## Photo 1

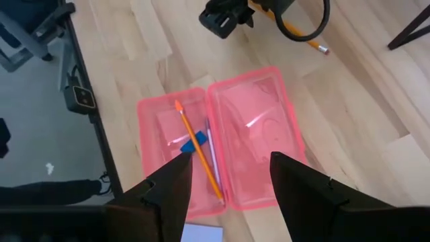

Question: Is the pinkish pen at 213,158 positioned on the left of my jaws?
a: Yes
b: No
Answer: a

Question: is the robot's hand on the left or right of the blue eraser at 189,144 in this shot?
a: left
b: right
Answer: b

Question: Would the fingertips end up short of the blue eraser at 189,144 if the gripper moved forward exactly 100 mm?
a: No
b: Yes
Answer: b

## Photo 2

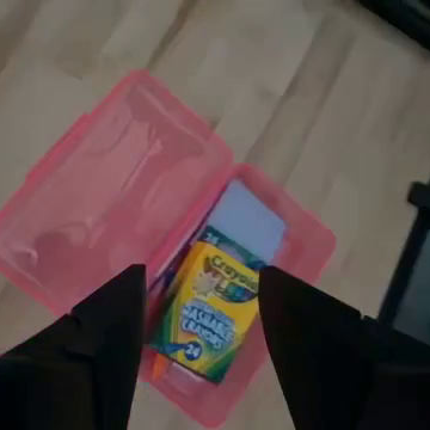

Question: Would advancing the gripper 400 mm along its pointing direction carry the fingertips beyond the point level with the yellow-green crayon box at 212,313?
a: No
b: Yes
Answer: b

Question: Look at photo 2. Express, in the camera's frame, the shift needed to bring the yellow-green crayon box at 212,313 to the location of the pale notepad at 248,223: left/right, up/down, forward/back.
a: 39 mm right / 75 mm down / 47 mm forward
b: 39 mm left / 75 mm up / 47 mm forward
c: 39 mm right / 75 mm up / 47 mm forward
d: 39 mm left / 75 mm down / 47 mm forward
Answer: c

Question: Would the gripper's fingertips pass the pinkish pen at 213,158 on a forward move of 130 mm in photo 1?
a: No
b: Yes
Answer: a

